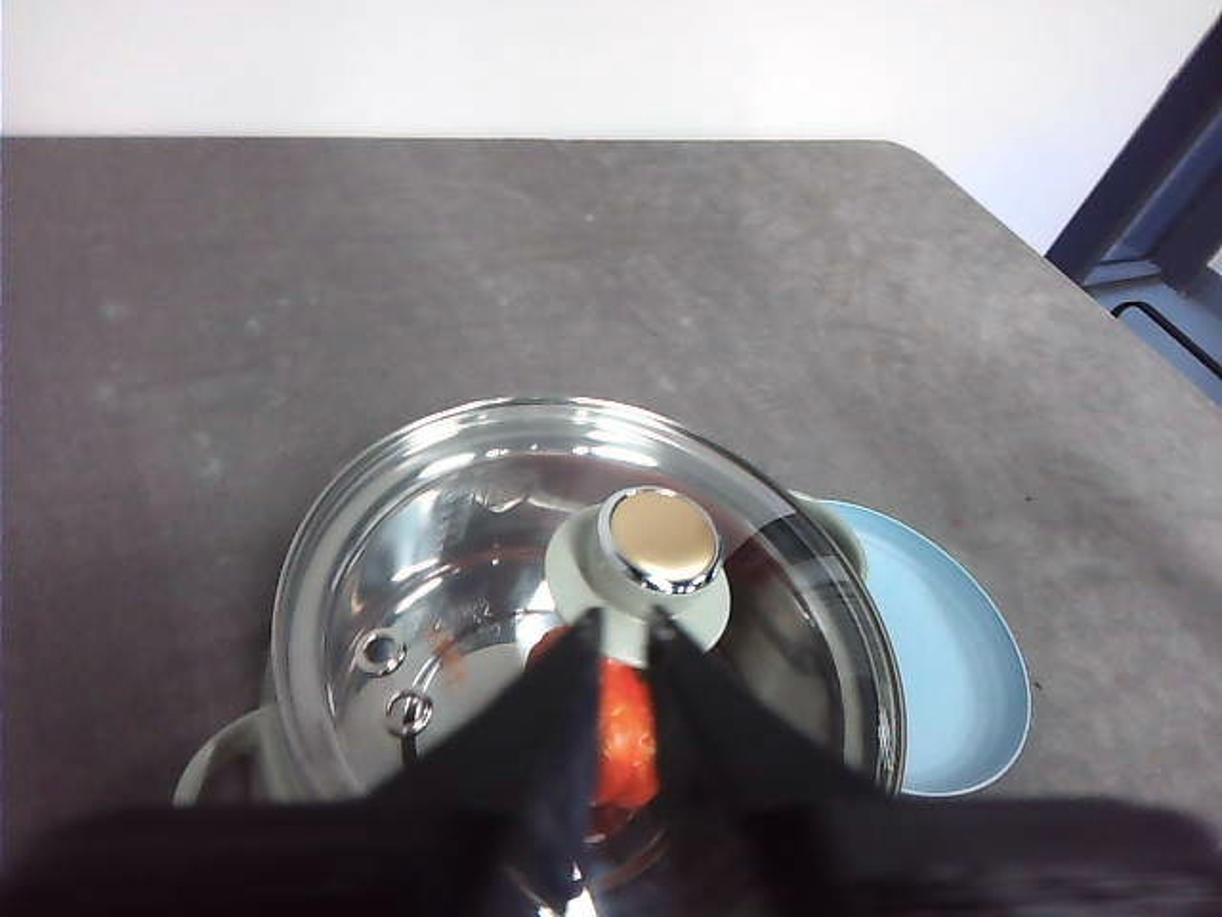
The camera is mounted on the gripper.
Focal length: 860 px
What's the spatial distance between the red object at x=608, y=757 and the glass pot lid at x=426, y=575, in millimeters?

~109 millimetres

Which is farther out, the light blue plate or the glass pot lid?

The light blue plate is the farther one.

